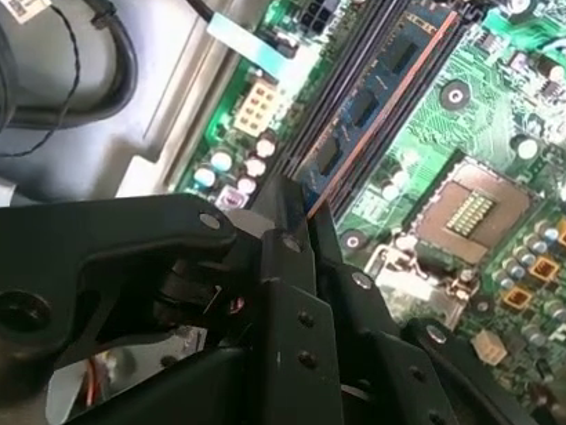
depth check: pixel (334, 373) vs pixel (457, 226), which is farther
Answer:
pixel (457, 226)
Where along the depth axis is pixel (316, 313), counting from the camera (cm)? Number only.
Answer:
9.7
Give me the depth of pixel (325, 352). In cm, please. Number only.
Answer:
8.6
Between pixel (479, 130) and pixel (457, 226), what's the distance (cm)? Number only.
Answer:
4.4
